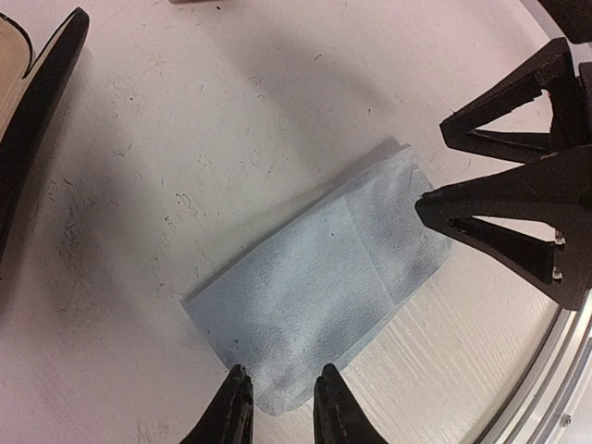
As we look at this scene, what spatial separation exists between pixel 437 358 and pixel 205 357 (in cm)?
12.0

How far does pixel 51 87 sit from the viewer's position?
0.084m

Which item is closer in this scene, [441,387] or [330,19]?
[441,387]

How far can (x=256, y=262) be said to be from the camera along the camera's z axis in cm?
13.5

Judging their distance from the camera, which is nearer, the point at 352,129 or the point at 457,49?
the point at 352,129

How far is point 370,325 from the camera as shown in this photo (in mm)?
142

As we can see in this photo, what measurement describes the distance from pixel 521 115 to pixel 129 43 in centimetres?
30.5

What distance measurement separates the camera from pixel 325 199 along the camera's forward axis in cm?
14.9

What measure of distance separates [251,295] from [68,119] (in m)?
0.124

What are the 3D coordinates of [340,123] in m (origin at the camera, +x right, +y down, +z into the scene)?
(0.028, -0.050, 0.162)

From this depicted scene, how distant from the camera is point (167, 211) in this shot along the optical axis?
5.14 inches

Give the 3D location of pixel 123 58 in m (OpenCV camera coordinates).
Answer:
(-0.088, -0.085, 0.139)

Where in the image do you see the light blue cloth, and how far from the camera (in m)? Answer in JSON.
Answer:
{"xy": [324, 288], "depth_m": 0.140}

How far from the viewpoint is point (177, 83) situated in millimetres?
144

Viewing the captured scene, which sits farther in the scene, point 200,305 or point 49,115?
point 200,305

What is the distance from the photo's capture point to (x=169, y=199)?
0.432ft

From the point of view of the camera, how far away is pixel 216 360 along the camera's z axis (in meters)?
0.122

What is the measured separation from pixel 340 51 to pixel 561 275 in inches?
6.60
